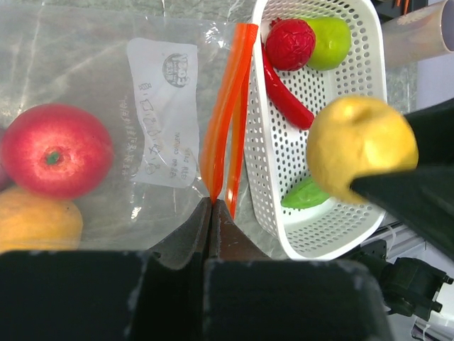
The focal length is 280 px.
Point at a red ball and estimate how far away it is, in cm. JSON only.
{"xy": [289, 43], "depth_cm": 34.9}
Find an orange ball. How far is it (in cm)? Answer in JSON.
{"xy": [35, 224], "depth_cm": 22.2}
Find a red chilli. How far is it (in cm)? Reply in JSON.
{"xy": [284, 96], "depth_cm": 38.6}
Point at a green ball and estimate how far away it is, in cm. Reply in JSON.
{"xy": [332, 41], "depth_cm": 38.1}
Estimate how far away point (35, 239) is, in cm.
22.2
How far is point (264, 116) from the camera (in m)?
0.302
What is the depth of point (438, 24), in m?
0.434
